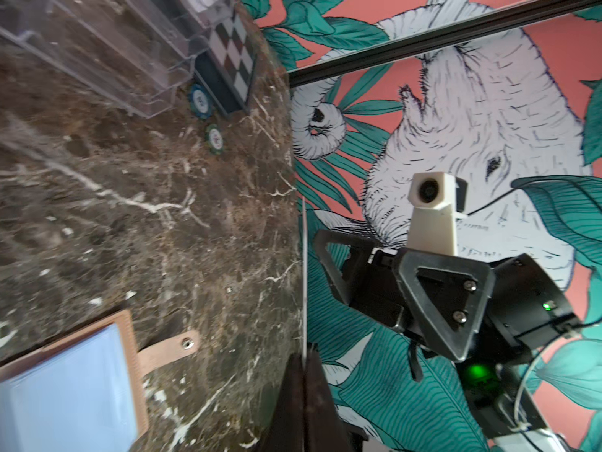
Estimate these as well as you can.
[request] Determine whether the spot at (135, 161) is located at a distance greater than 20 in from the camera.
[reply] no
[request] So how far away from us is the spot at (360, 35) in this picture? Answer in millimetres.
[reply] 628
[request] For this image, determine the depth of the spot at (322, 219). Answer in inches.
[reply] 29.1
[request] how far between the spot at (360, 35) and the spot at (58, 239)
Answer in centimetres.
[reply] 71.0
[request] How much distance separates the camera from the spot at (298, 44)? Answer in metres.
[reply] 0.640
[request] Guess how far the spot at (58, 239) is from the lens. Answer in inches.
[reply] 7.2
